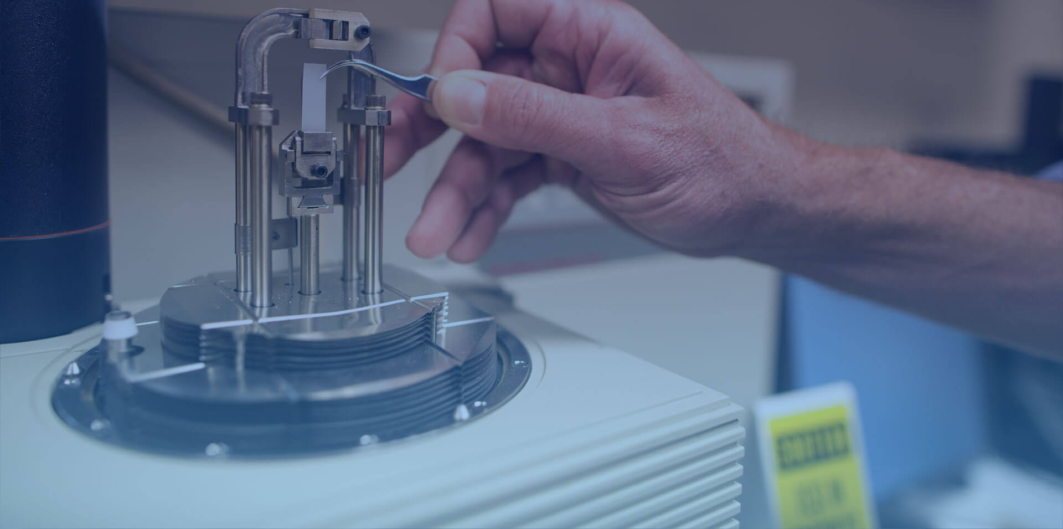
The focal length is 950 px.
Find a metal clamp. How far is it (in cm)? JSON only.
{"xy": [310, 173], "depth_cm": 35.5}
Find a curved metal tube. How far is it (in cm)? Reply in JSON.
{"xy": [261, 49], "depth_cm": 34.2}
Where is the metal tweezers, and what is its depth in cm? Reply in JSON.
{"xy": [390, 77], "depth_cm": 37.5}
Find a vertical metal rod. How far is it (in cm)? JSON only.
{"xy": [374, 201], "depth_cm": 37.8}
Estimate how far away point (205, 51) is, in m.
0.463
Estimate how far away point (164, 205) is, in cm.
47.1
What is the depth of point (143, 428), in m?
0.303
